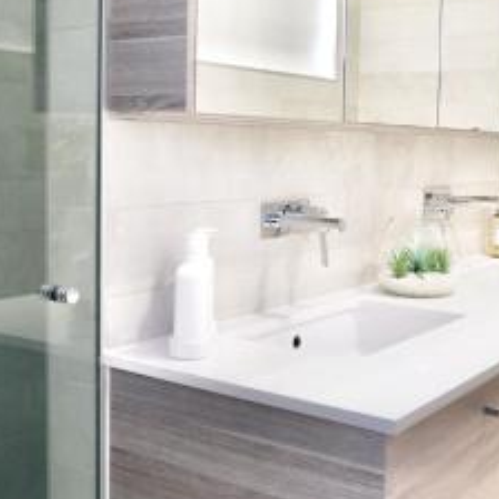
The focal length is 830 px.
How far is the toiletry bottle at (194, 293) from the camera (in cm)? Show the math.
Endpoints: (200, 227), (190, 359)
Real size ≈ 23.5 cm
Size in pixels = √((200 − 190)² + (359 − 227)²) = 132 px
Depth = focal length × real size ÷ size in pixels = 830 × 23.5 ÷ 132 = 147.8 cm
